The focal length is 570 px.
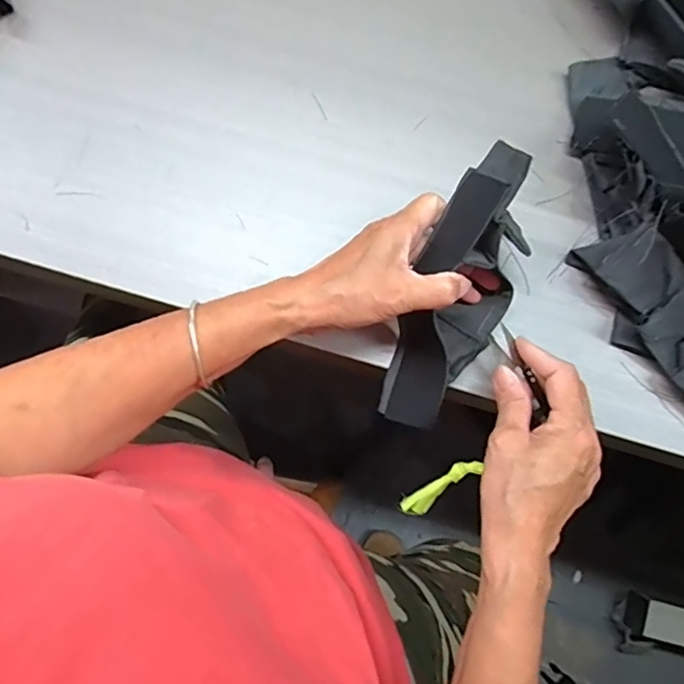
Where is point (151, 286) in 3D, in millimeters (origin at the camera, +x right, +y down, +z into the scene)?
(-142, -41, 429)

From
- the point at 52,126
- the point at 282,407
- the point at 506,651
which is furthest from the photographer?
the point at 282,407

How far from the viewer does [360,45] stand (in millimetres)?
453

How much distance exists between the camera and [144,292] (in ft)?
1.405

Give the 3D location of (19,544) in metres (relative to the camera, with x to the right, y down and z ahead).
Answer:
(-0.110, 0.069, 0.196)

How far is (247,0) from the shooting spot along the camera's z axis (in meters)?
0.458

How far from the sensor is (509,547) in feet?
1.053

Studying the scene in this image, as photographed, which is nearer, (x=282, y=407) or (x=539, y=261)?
(x=539, y=261)

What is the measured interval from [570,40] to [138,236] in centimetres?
37.1

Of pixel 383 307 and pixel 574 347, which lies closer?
pixel 383 307

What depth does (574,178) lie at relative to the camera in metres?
0.436

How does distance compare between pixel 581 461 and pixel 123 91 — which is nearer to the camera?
pixel 581 461

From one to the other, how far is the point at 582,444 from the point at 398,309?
0.436 feet

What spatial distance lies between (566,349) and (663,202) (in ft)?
0.381

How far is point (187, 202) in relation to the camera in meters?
0.436

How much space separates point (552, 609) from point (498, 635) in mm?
902

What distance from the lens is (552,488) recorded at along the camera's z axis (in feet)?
1.070

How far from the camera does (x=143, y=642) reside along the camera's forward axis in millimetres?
198

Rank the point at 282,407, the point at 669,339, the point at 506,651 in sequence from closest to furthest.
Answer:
the point at 506,651
the point at 669,339
the point at 282,407

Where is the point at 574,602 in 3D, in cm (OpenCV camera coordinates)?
(43.8, 49.1, 106.7)

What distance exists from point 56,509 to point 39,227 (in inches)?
11.53

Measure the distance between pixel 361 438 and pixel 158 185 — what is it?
77.6cm

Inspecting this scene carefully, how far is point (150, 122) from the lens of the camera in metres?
0.445
